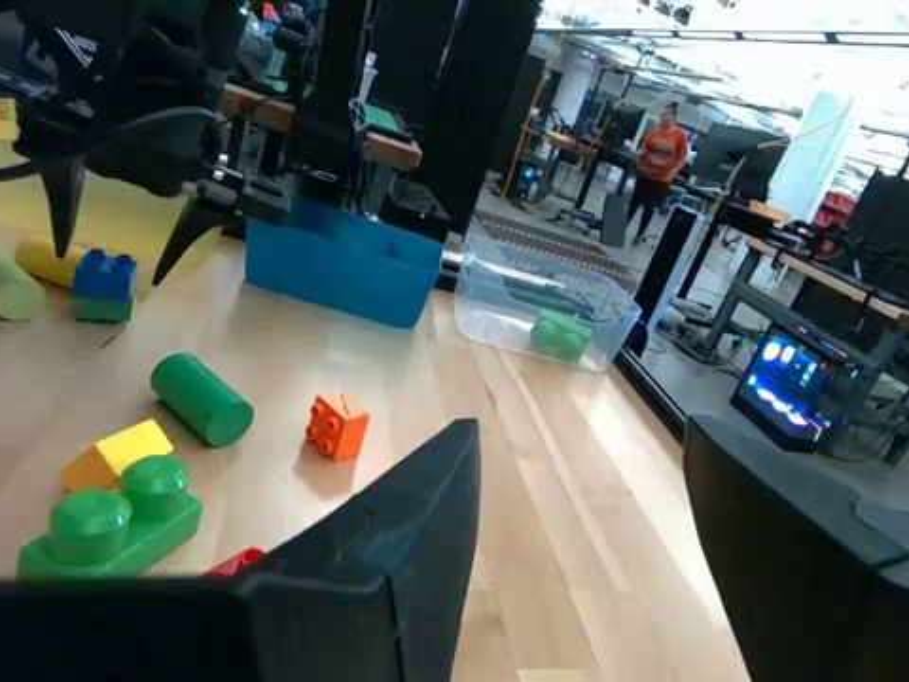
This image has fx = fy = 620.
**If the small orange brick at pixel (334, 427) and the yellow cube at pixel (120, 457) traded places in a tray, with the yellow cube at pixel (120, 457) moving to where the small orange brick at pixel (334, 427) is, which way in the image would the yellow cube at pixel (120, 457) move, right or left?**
right

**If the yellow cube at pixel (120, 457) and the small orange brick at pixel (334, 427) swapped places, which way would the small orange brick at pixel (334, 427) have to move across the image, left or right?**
left

